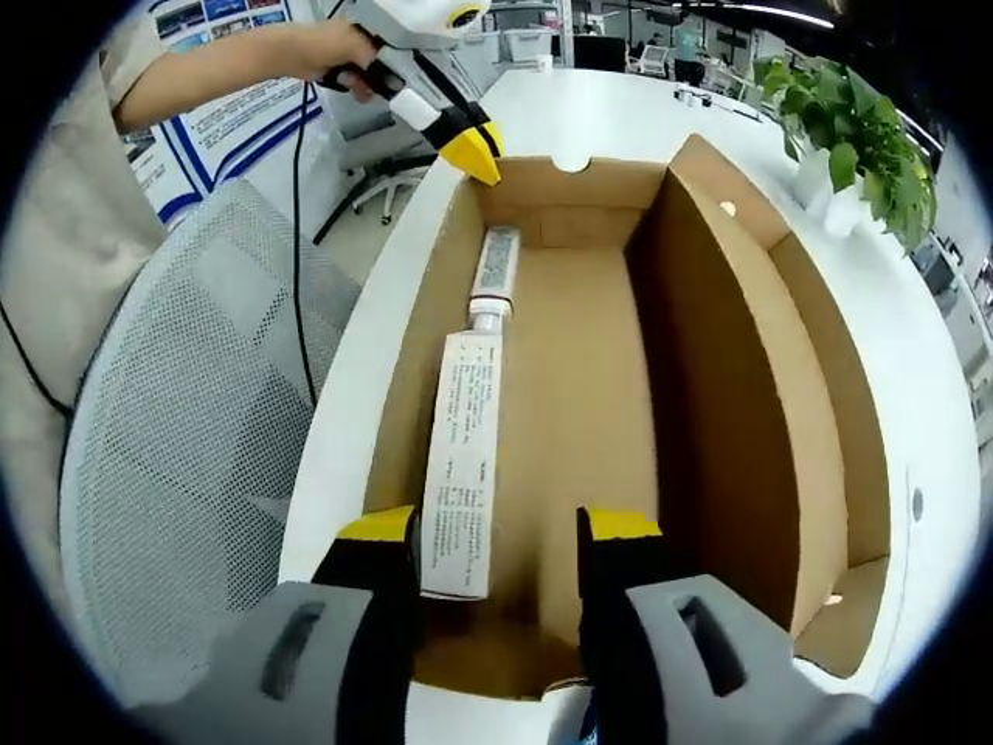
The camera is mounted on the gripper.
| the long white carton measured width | 3 centimetres |
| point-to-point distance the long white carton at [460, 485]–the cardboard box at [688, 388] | 14 centimetres |
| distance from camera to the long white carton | 12 centimetres |
